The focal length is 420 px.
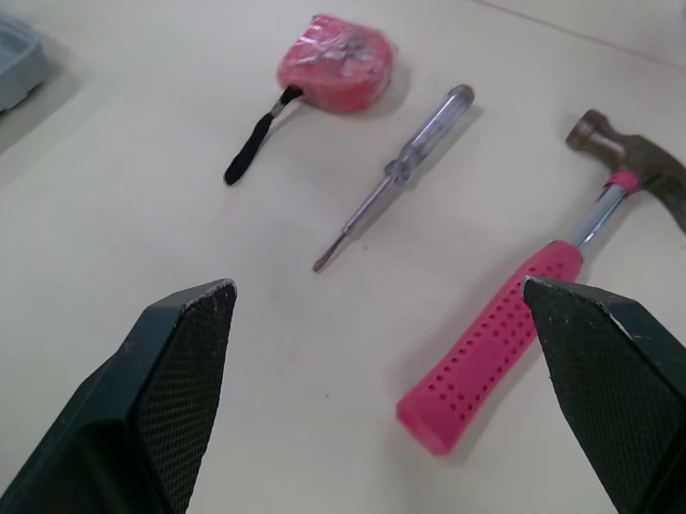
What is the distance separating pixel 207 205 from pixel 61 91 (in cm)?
12.2

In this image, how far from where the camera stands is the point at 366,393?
15.5cm

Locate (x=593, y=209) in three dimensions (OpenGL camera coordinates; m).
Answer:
(0.108, 0.022, -0.186)

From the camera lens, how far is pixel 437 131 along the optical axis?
211mm

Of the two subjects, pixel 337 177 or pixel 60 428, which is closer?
pixel 60 428

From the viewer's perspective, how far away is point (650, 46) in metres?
0.236

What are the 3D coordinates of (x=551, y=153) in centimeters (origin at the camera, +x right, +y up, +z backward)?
(9.8, 5.1, -20.3)

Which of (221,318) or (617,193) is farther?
(617,193)

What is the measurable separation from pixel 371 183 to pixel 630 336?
0.474ft

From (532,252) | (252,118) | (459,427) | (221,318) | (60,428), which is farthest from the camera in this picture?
(252,118)

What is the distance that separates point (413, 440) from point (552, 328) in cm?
7.7

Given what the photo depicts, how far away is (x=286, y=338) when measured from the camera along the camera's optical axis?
165 mm

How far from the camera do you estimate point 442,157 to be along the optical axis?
20.4cm

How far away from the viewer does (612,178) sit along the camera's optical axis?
189mm

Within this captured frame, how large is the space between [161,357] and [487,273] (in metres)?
0.143

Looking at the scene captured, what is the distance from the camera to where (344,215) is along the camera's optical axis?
0.629 feet

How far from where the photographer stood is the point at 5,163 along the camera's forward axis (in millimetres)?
211

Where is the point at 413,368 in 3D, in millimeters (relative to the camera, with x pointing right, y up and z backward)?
(25, -42, -160)

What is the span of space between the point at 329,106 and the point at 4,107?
0.177 m

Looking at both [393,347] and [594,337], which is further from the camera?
[393,347]

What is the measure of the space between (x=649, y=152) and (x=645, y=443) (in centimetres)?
16.6

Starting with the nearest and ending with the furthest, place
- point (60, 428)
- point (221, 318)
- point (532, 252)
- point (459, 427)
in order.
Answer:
point (60, 428)
point (221, 318)
point (459, 427)
point (532, 252)

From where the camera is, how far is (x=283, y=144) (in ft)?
0.696
